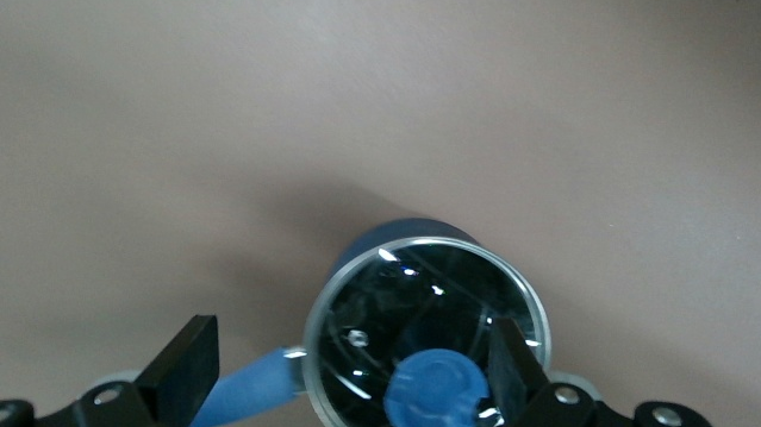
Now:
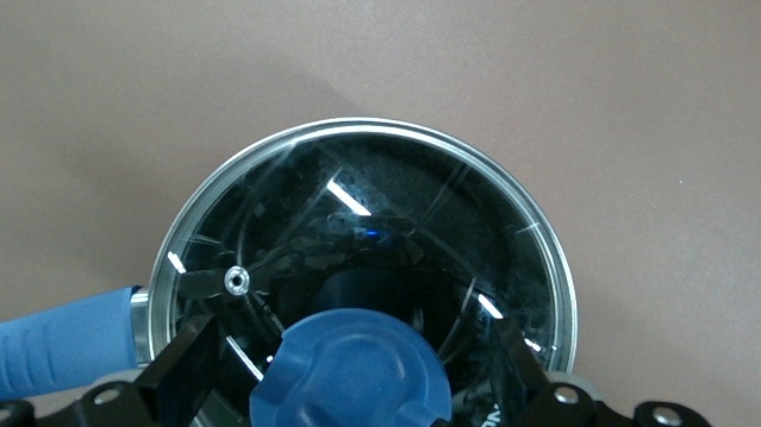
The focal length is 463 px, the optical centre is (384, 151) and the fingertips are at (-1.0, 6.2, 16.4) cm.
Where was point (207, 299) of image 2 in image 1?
[337, 349]
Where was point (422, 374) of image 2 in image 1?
[470, 376]
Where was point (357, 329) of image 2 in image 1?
[433, 358]
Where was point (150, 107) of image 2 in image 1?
[256, 222]
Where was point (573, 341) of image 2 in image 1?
[547, 337]
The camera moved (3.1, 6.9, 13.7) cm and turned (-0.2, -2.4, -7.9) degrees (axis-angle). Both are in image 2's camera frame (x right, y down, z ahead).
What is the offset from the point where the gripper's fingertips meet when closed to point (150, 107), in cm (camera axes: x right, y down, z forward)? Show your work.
Match in image 1: (256, 222)
Lens distortion: small
With the camera's turn undone = (256, 222) rotated by (0.2, 2.4, 7.9) degrees = (268, 203)
Shift in x = 268 - 150 = 118 px
Pixels from centre = 268 - 384 = -116 px
Depth = (focal length × move right - pixels from centre × move ahead) / shift = (463 × 3.1 - (-116) × 13.7) / 118 = (1435.3 - (-1589.2)) / 118 = 3024.5 / 118 = 25.6 cm
Right of the camera = (x - centre x) × depth / focal length = (150 - 384) × 25.6 / 463 = -12.9 cm
Down from the camera = (y - centre y) × depth / focal length = (107 - 151) × 25.6 / 463 = -2.4 cm
From the fingertips = (right, down, depth) - fingertips = (-12.9, -2.4, 25.6) - (-1.0, 6.2, 16.4) = (-11.9, -8.6, 9.2) cm
Between the fingers? no
